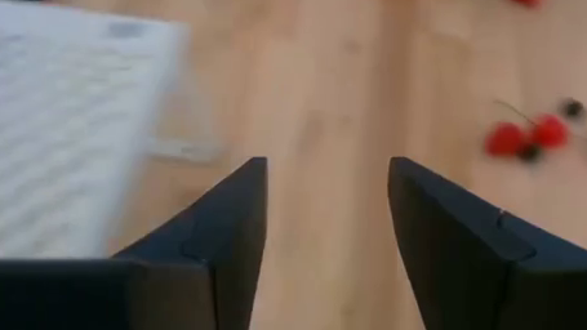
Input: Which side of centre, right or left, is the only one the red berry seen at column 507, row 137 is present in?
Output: right
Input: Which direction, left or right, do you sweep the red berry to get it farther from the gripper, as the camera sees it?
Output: right
